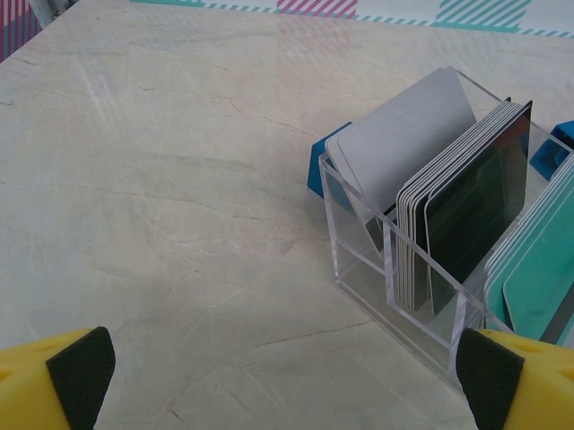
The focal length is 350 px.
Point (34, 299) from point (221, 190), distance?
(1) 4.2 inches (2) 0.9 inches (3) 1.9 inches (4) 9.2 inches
(1) 4.2 inches

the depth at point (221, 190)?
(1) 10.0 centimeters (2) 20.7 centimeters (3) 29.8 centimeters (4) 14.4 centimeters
(2) 20.7 centimeters

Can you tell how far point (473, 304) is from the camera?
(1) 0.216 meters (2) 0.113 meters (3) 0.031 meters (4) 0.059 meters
(2) 0.113 meters

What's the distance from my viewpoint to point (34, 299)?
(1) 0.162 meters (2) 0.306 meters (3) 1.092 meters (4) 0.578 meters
(1) 0.162 meters

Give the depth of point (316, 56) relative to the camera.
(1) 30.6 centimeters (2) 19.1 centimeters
(1) 30.6 centimeters

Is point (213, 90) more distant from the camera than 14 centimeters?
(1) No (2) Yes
(2) Yes

